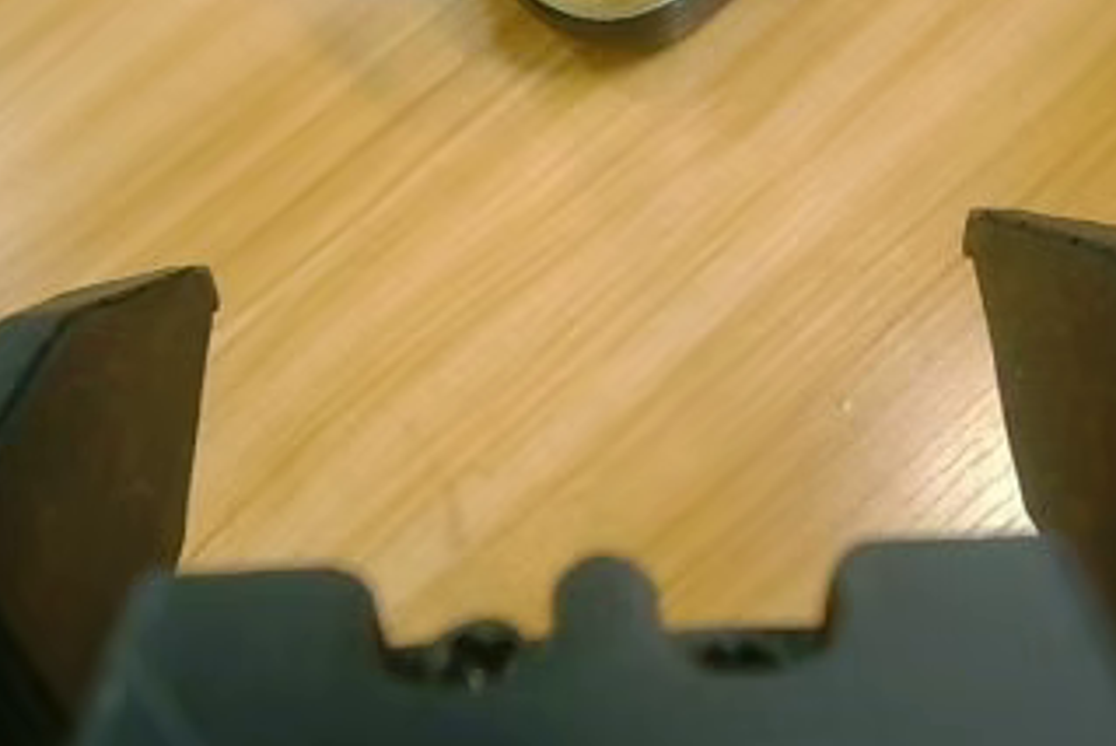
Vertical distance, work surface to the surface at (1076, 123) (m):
0.000
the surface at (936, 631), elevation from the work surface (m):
0.207
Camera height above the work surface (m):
0.263
